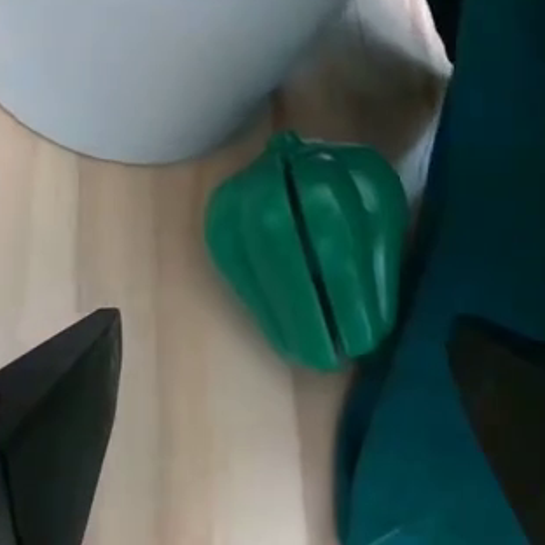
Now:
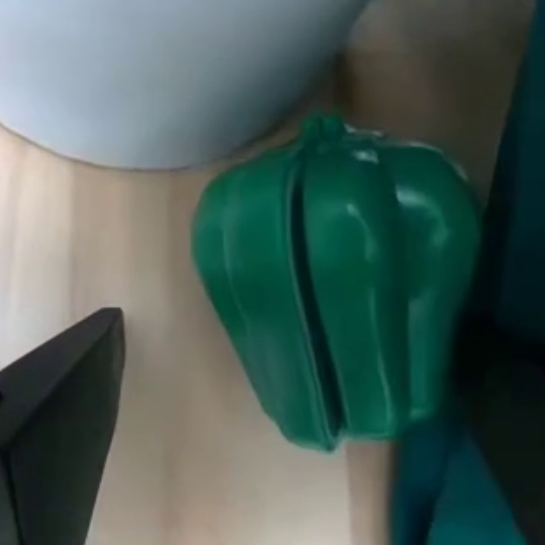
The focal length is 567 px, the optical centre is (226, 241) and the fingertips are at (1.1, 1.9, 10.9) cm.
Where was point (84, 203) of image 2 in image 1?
[86, 192]
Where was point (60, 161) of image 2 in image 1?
[66, 154]
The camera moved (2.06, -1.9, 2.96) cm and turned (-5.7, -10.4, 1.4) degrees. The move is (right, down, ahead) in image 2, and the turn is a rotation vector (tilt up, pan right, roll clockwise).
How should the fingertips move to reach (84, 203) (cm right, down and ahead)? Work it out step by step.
Match in image 1: (86, 192)
Lens distortion: small
Without the rotation = (86, 192) rotated by (5.7, 10.4, -1.4) degrees = (189, 139)
Disparity in x = 189 − 84 = 105 px
Pixels from centre = 189 − 226 = -37 px
Depth = (focal length × move right − pixels from centre × move ahead) / disparity = (567 × 2.06 − (-37) × 2.96) / 105 = (1168.02 − (-109.52)) / 105 = 1277.54 / 105 = 12.2 cm
Right of the camera = (x − centre x) × depth / focal length = (84 − 226) × 12.2 / 567 = -3.1 cm
Down from the camera = (y − centre y) × depth / focal length = (203 − 241) × 12.2 / 567 = -0.8 cm
From the fingertips = (right, down, depth) − fingertips = (-3.1, -0.8, 12.2) − (1.1, 1.9, 10.9) = (-4.2, -2.7, 1.3) cm
Would the fingertips close on that exact spot? no
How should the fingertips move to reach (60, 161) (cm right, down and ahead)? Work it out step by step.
Match in image 1: (66, 154)
Lens distortion: small
Without the rotation = (66, 154) rotated by (5.7, 10.4, -1.4) degrees = (168, 102)
Disparity in x = 168 − 60 = 108 px
Pixels from centre = 168 − 226 = -58 px
Depth = (focal length × move right − pixels from centre × move ahead) / disparity = (567 × 2.06 − (-58) × 2.96) / 108 = (1168.02 − (-171.68)) / 108 = 1339.7 / 108 = 12.4 cm
Right of the camera = (x − centre x) × depth / focal length = (60 − 226) × 12.4 / 567 = -3.6 cm
Down from the camera = (y − centre y) × depth / focal length = (161 − 241) × 12.4 / 567 = -1.7 cm
From the fingertips = (right, down, depth) − fingertips = (-3.6, -1.7, 12.4) − (1.1, 1.9, 10.9) = (-4.7, -3.6, 1.5) cm
Would the fingertips close on that exact spot? no
